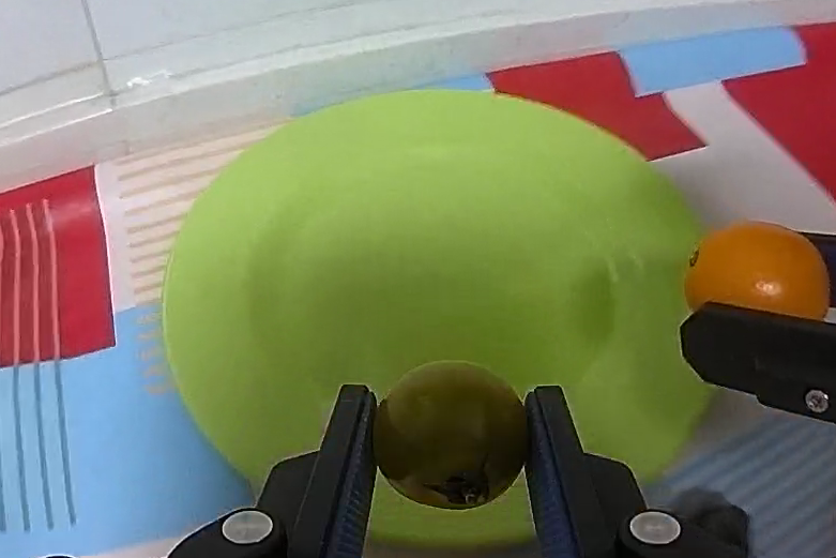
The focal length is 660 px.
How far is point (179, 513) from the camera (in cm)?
19.2
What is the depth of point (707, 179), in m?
0.316
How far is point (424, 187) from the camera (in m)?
0.291
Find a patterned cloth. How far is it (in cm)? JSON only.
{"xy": [61, 436], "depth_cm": 20.5}
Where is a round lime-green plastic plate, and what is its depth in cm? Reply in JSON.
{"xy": [382, 238], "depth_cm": 27.2}
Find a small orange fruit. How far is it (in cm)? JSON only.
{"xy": [763, 267], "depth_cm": 13.0}
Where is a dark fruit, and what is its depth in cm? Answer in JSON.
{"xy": [447, 431], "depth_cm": 10.6}
